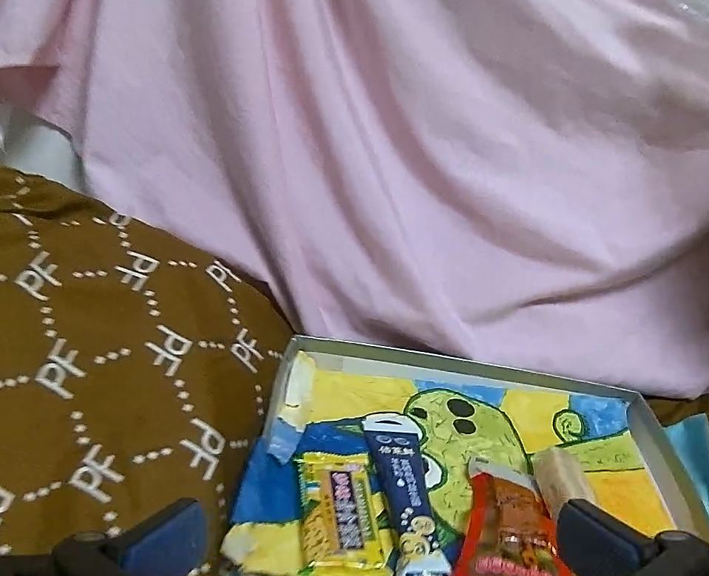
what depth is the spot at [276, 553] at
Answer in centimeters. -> The z-distance from the camera to the spot at [276, 553] is 30 cm.
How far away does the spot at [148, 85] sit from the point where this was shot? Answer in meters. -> The camera is separated from the spot at [148, 85] by 0.45 m.
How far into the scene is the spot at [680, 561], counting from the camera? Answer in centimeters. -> From where the picture was taken, the spot at [680, 561] is about 7 cm away.
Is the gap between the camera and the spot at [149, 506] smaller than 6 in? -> No
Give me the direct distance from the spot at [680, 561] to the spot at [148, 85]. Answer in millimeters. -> The direct distance between the spot at [680, 561] and the spot at [148, 85] works out to 510 mm.
